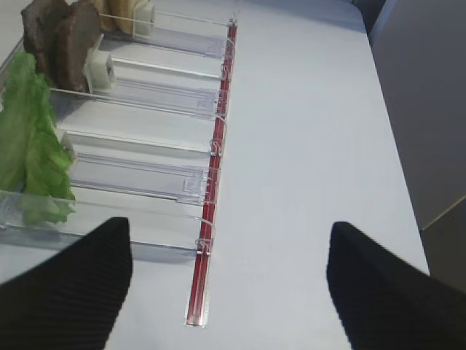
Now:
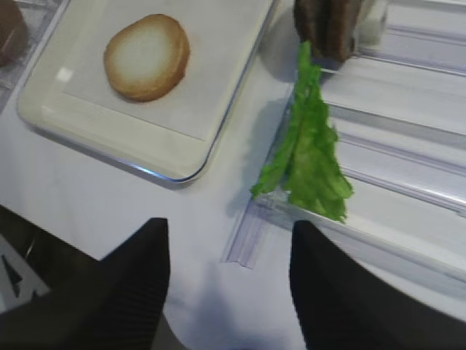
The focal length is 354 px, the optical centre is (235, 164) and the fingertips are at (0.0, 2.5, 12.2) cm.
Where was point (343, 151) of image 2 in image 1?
[79, 167]
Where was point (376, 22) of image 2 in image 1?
[102, 66]
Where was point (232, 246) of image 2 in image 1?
out of view
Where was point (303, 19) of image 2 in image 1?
[33, 49]
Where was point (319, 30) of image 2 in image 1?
[50, 63]
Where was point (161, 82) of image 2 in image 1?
out of view
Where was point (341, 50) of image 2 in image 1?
[71, 78]
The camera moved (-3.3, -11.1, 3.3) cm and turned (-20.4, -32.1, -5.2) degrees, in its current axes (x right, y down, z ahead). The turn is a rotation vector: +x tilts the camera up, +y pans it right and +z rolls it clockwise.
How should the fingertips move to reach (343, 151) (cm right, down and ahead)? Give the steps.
Match in image 1: (79, 167)
Lens distortion: small
Without the rotation = (79, 167) rotated by (20.4, 32.1, 5.2) degrees = (292, 32)
Shift in y = 32 - 151 = -119 px
Pixels from centre = 32 - 164 = -132 px
Depth = (focal length × move down - pixels from centre × move ahead) / shift = (354 × (-11.1) - (-132) × 3.3) / (-119) = (-3929.4 - (-435.6)) / (-119) = -3493.8 / (-119) = 29.4 cm
Right of the camera = (x - centre x) × depth / focal length = (343 - 235) × 29.4 / 354 = 9.0 cm
Down from the camera = (y - centre y) × depth / focal length = (151 - 164) × 29.4 / 354 = -1.1 cm
Offset = (right, down, depth) - fingertips = (9.0, -1.1, 29.4) - (0.0, 2.5, 12.2) = (9.0, -3.6, 17.2) cm
Would the fingertips close on that exact spot? no
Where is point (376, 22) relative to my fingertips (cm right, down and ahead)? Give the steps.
Match in image 1: (102, 66)
Lens distortion: small
Without the rotation = (102, 66) rotated by (20.4, 32.1, 5.2) degrees = (321, -91)
Shift in y = -91 - 22 = -113 px
Pixels from centre = -91 - 164 = -255 px
Depth = (focal length × move down - pixels from centre × move ahead) / shift = (354 × (-11.1) - (-255) × 3.3) / (-113) = (-3929.4 - (-841.5)) / (-113) = -3087.9 / (-113) = 27.3 cm
Right of the camera ≈ 10.8 cm
Down from the camera ≈ -10.8 cm
Offset = (right, down, depth) - fingertips = (10.8, -10.8, 27.3) - (0.0, 2.5, 12.2) = (10.8, -13.3, 15.1) cm
Would the fingertips close on that exact spot? no
